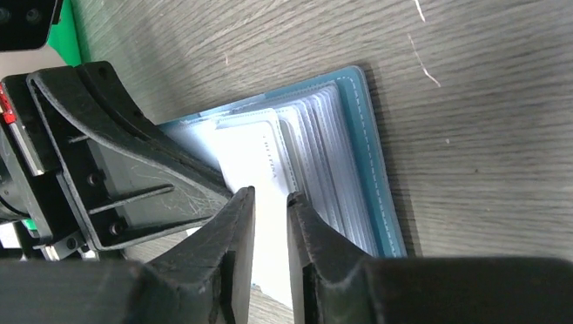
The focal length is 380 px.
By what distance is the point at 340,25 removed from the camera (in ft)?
0.466

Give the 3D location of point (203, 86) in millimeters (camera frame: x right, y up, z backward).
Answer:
(-49, 44, -219)

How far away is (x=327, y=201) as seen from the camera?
0.142 meters

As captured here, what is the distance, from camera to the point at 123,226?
205 mm

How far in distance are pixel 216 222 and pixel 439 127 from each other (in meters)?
0.080

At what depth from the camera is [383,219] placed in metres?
0.146

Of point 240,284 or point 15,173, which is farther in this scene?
point 15,173

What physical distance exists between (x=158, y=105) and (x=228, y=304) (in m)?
0.218

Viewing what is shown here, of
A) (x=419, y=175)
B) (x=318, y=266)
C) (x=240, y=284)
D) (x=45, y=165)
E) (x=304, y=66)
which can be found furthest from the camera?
(x=45, y=165)

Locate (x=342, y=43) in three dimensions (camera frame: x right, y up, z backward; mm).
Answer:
(22, 46, -144)

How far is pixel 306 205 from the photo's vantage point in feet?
0.405

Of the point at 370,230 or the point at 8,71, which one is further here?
the point at 8,71

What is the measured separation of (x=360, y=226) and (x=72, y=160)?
0.479ft

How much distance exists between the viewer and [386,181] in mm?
144

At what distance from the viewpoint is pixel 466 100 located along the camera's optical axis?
0.119 meters

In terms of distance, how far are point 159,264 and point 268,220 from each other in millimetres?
90

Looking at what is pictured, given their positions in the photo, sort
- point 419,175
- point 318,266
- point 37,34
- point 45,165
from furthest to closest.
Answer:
1. point 37,34
2. point 45,165
3. point 419,175
4. point 318,266

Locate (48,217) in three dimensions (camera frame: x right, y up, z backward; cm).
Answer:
(-12.2, -2.8, -19.0)

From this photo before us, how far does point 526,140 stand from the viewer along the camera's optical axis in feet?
0.364

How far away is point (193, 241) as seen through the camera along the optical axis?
9.3 cm

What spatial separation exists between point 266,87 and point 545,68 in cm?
11.2

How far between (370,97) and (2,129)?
0.175 m

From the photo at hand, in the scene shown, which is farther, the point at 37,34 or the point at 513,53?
the point at 37,34
